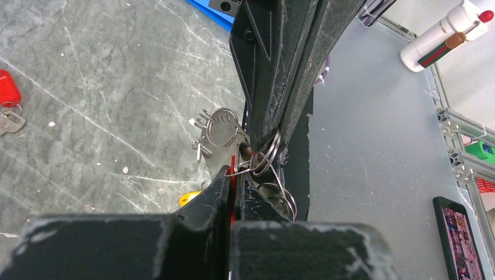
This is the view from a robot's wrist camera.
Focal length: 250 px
Input: Seen through the back of a slide of this image, which side holds the red-headed key located at column 13, row 102, right or left? Answer in JSON.
Output: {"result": "right"}
Input: If the silver key located at column 13, row 123 slid sideways at a constant speed, which way, left or right, would get it out of the photo sooner? Answer in JSON.
Output: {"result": "left"}
Input: If I poke the red-headed key located at column 13, row 102 on its right side, will it slide toward the centre of the photo? Answer in JSON.
Output: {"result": "no"}
